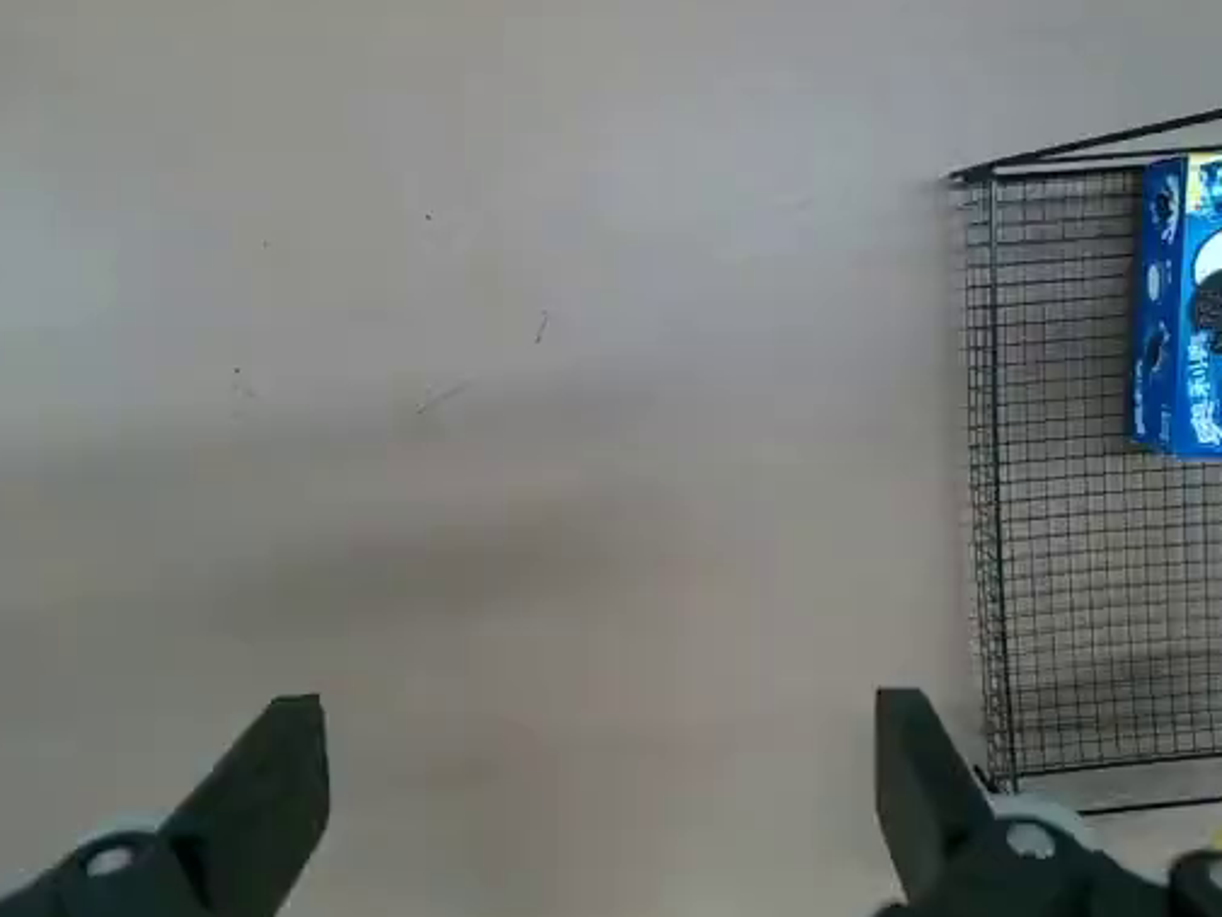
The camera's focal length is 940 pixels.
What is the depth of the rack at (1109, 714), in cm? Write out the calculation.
True size ≈ 41.8 cm
Edges: (1191, 118), (1221, 756)
Apparent size = √((1221 - 1191)² + (756 - 118)²) = 639 px
Distance = focal length · true size / apparent size = 940 · 41.8 / 639 = 61.5 cm
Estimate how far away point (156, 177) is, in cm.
57.2
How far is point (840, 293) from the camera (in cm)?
58.6
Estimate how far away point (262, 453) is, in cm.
59.0
